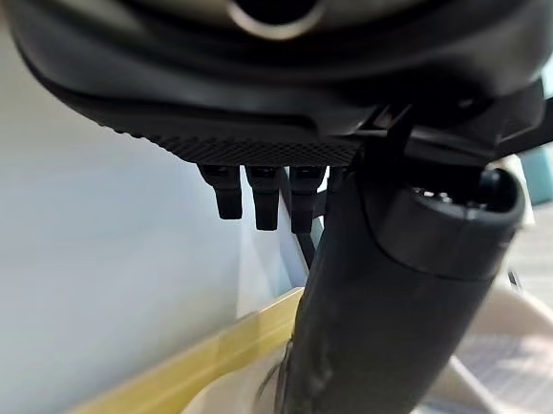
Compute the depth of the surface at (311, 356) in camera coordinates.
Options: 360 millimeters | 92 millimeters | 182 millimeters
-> 92 millimeters
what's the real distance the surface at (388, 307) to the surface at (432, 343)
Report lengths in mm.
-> 17 millimeters
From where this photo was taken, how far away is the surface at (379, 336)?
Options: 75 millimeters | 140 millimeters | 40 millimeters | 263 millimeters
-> 75 millimeters
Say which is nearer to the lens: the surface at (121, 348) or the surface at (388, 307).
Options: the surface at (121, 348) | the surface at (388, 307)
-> the surface at (388, 307)
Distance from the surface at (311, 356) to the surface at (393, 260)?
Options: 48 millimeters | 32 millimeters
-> 48 millimeters
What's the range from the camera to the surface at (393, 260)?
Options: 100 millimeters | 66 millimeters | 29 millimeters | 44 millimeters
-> 66 millimeters
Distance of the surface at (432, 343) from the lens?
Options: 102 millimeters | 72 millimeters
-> 72 millimeters
